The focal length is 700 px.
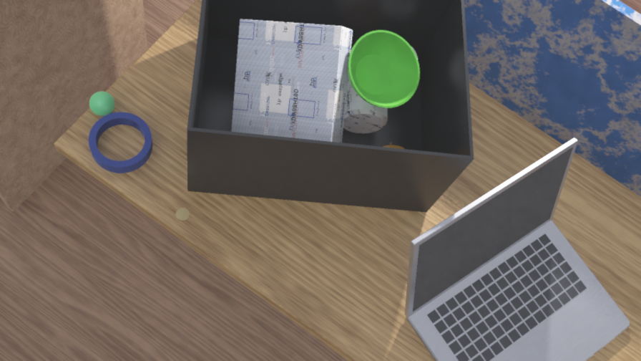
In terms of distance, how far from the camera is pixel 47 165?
6.341 feet

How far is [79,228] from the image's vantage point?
1.936m

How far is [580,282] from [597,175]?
0.715 ft

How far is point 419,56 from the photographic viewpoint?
129.1 cm

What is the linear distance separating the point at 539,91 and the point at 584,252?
354 mm

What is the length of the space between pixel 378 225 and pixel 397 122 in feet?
0.650

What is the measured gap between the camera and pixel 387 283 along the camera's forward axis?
1135 millimetres

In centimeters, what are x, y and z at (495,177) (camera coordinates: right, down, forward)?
(30.9, -0.6, 124.4)

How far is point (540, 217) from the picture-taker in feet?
3.856

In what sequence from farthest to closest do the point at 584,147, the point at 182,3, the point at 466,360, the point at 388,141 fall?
the point at 182,3 → the point at 584,147 → the point at 388,141 → the point at 466,360

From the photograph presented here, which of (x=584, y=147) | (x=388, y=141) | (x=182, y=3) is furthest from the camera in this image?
(x=182, y=3)

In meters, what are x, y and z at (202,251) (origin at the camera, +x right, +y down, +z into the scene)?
(-0.186, 0.111, 1.109)

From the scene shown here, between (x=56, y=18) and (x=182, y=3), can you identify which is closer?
(x=56, y=18)

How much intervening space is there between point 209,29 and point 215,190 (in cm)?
29.8

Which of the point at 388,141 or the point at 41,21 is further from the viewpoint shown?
the point at 41,21

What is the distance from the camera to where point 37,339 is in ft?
5.936

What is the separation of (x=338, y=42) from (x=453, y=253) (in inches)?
14.00

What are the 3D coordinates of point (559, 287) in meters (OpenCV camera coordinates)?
(0.395, 0.177, 1.169)

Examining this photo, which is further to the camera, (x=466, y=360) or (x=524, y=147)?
(x=524, y=147)

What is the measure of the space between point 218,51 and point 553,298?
70.8 cm

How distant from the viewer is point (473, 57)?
1.437 metres

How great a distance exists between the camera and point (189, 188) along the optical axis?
1.125 meters

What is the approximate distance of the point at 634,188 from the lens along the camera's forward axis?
145.8 cm
